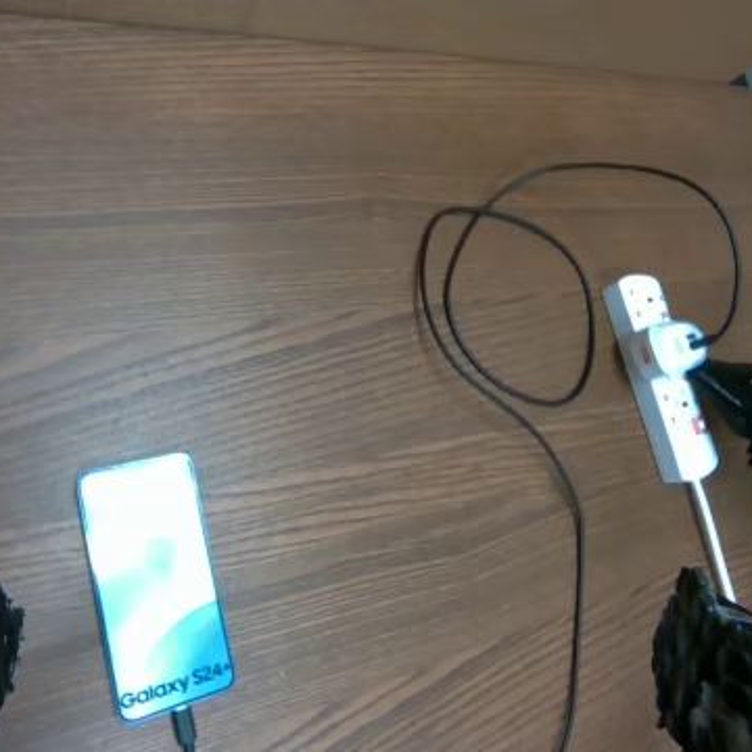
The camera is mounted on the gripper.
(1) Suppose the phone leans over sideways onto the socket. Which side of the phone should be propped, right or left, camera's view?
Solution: right
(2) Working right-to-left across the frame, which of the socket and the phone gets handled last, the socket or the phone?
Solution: the phone
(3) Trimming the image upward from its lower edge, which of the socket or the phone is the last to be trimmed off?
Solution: the socket
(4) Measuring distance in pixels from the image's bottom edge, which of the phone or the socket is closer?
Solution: the phone
